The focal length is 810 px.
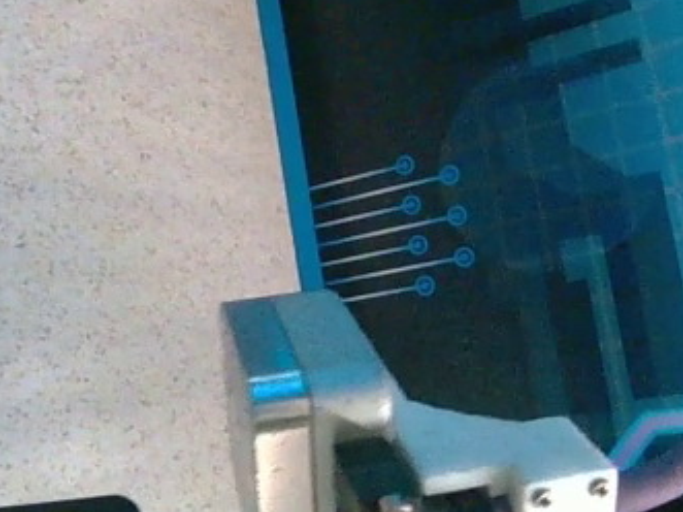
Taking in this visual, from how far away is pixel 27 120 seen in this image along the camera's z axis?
1.429 feet

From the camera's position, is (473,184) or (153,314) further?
(473,184)

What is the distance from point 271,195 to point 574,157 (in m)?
0.251

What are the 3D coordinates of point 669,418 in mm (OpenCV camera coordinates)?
(252, 125, 631)

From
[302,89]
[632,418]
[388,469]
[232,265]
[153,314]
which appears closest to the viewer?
[388,469]

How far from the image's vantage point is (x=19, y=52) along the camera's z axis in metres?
0.439

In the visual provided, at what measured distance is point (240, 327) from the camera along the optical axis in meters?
0.139

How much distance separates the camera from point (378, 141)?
74.3 centimetres

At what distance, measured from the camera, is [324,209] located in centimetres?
76.2

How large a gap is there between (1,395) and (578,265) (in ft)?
1.509

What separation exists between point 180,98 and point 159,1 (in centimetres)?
7.3

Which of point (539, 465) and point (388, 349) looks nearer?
point (539, 465)

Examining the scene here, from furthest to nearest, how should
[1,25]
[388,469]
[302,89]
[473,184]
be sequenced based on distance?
[302,89] → [473,184] → [1,25] → [388,469]

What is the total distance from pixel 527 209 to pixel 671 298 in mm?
132

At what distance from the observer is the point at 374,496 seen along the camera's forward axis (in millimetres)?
111

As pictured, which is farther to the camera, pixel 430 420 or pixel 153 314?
pixel 153 314

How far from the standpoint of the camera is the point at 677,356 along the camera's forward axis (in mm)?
631

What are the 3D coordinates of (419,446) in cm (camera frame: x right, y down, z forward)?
(1.2, 2.9, 12.4)

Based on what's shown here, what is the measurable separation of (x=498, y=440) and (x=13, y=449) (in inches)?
12.76

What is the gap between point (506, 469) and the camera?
0.393ft

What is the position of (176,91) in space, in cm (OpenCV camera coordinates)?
(-12.0, -11.9, 57.9)

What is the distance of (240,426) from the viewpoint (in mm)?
138

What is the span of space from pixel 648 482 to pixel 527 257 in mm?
566
